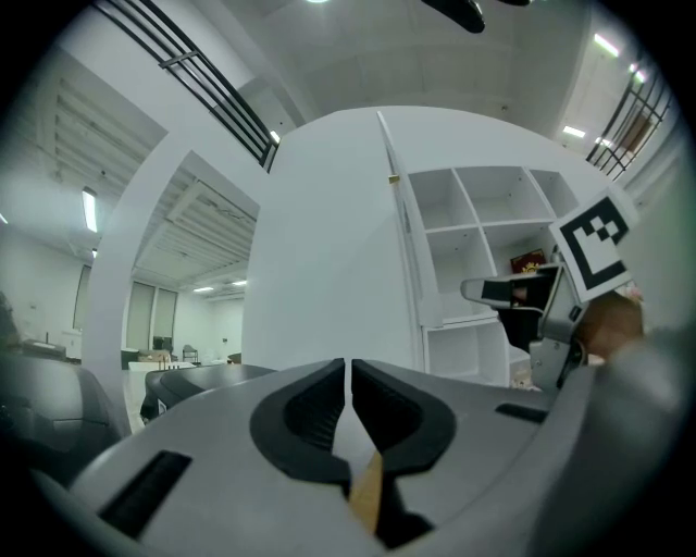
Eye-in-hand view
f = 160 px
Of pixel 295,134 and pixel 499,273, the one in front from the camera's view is pixel 499,273.
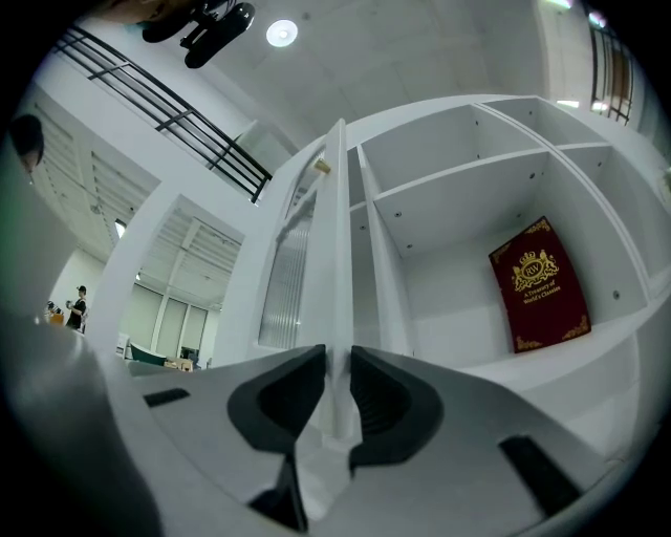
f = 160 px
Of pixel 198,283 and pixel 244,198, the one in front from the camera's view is pixel 244,198.
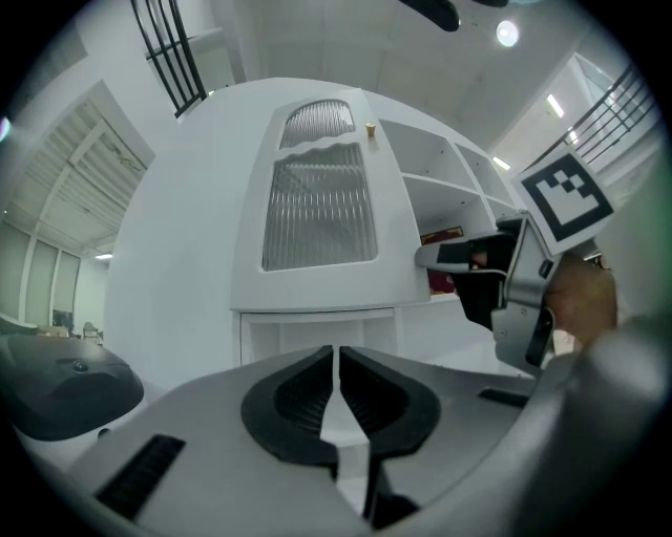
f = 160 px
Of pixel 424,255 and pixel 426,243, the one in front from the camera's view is pixel 424,255.
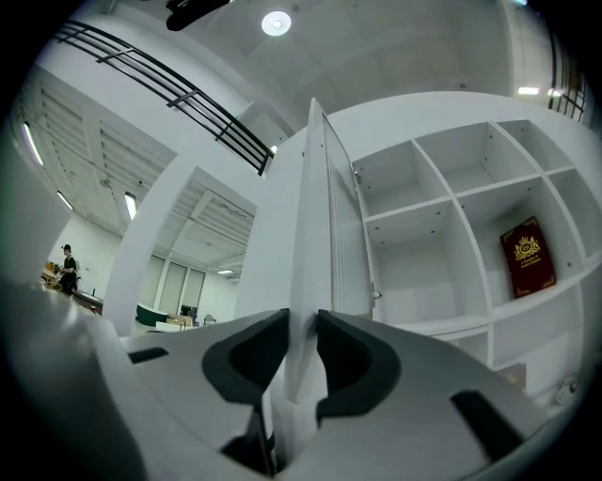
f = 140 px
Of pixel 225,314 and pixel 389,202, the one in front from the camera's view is pixel 389,202.
